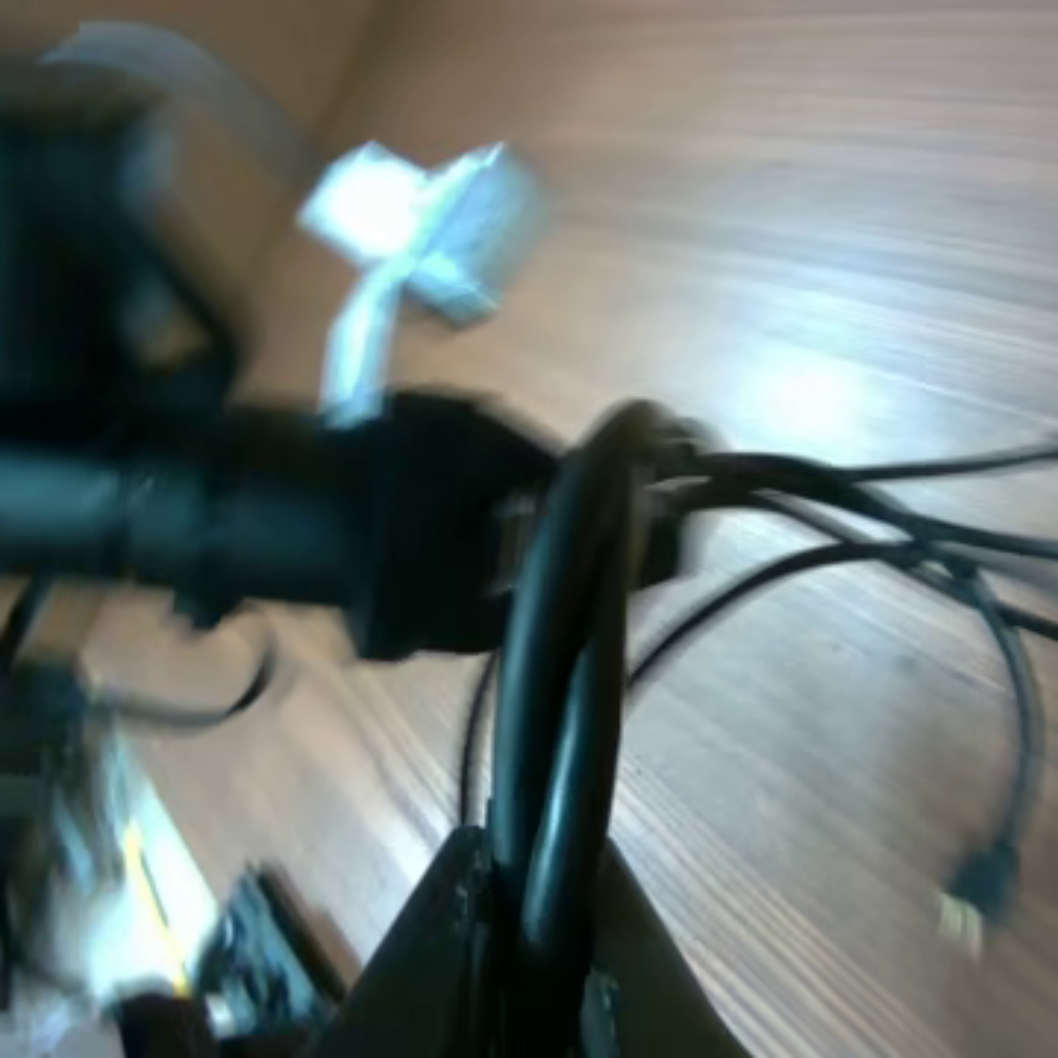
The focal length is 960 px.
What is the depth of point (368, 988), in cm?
6.2
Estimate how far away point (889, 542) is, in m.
0.425
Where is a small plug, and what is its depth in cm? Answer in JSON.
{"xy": [977, 894], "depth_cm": 36.6}
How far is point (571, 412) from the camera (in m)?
0.574
